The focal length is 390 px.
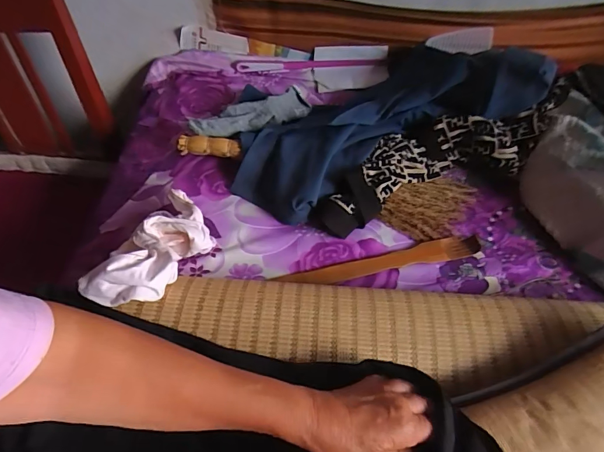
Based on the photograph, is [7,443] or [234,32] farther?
[234,32]

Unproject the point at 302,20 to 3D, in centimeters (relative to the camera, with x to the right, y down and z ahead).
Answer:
(0.2, -40.8, 78.3)

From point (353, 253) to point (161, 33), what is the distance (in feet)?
2.111

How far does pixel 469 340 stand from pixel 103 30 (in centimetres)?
91.5

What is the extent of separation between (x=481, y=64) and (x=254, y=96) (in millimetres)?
392

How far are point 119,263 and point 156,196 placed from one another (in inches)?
9.27

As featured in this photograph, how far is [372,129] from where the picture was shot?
2.213 ft

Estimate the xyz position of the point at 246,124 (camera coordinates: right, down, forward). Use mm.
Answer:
(-97, -177, 684)

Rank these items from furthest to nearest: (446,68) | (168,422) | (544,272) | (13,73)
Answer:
(13,73) > (446,68) > (544,272) > (168,422)

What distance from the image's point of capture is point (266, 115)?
696mm

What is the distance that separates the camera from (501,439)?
355 mm

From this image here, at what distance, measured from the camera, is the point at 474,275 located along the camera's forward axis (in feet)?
1.862

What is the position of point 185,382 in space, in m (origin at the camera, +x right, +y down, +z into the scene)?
(-0.083, 0.112, 0.281)

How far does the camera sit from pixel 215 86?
2.693ft

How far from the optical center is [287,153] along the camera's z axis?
0.638 m

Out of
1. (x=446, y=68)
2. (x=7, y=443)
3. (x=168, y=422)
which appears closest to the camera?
(x=168, y=422)

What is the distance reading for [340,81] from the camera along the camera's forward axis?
0.832m

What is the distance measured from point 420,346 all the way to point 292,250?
226mm

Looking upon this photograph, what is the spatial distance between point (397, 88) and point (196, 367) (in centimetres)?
60.4

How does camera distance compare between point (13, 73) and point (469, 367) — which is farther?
point (13, 73)

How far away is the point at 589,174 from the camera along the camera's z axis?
569mm

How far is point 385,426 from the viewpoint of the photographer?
0.303 metres
